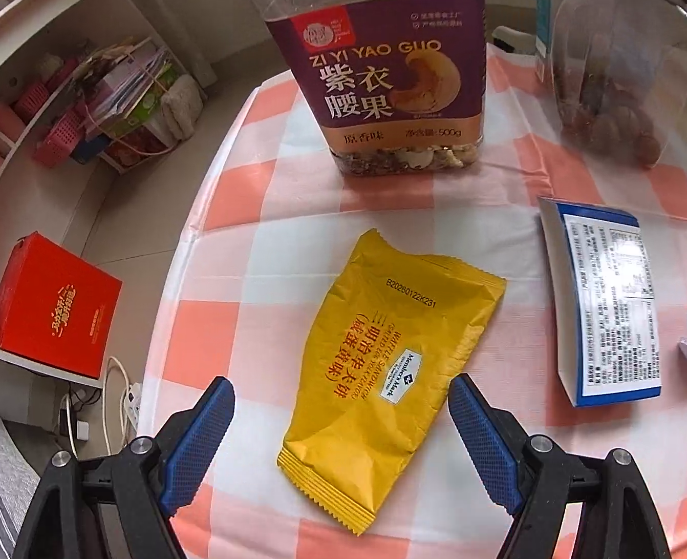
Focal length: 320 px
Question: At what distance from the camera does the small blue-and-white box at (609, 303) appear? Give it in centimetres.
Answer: 9.9

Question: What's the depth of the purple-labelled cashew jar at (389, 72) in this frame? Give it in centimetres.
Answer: 11.6

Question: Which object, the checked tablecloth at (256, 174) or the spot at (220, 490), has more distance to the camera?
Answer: checked tablecloth at (256, 174)

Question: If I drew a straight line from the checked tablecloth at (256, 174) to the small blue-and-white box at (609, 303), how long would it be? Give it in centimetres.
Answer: 23.7

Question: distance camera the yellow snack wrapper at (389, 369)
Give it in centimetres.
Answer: 13.2

